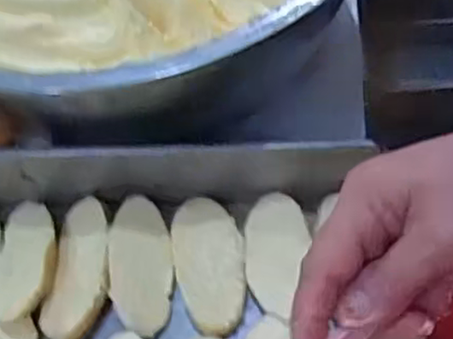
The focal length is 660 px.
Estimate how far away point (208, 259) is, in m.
0.415
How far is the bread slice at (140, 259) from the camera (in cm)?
41.2
